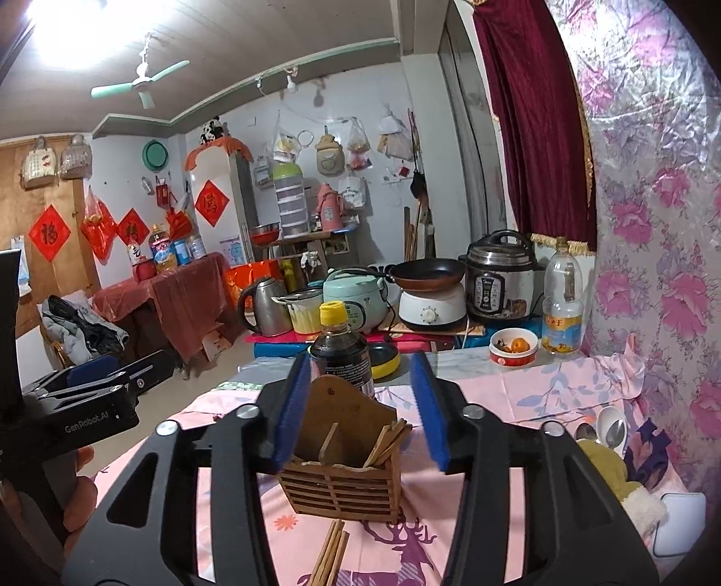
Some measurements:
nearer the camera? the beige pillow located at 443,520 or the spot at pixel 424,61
not in this picture

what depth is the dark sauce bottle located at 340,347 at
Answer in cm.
32.7

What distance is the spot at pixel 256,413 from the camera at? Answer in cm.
7.9

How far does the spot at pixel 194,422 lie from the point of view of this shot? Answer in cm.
49.5

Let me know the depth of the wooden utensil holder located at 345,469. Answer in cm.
24.7

